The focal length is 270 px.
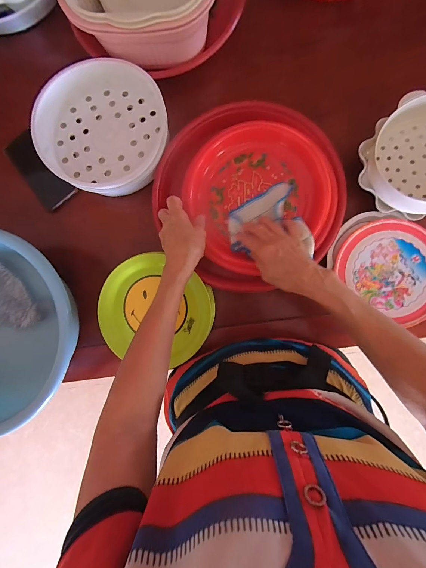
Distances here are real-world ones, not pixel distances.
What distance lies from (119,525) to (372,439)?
0.767 feet

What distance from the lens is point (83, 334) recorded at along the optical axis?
0.678 m

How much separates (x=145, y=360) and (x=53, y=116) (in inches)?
18.08

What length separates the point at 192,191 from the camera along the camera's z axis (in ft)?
1.496

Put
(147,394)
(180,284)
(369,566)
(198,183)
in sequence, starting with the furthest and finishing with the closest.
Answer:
(198,183) → (180,284) → (147,394) → (369,566)

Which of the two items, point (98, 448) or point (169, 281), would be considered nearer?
point (98, 448)

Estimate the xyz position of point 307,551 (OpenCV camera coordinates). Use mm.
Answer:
(56, 158, 157)

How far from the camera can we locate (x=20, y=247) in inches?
15.65

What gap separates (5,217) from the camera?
565mm

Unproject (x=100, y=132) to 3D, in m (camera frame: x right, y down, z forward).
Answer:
(-0.208, -0.281, 0.492)

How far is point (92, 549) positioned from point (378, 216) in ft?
1.804

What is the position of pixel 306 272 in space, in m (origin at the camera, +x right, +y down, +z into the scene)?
(0.125, -0.015, 0.355)

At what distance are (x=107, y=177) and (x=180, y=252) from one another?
0.230 meters

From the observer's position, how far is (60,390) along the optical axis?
60.09 inches

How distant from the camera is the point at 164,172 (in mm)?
471

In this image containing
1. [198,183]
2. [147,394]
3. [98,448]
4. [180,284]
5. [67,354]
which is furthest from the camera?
[198,183]

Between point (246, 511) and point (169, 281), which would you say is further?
point (169, 281)

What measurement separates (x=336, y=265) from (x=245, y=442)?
317mm

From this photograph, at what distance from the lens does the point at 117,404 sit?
294mm

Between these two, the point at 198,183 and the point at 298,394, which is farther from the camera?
the point at 198,183

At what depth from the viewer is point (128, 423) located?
11.09 inches

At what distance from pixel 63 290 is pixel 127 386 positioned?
0.188 metres

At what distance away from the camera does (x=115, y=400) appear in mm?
298
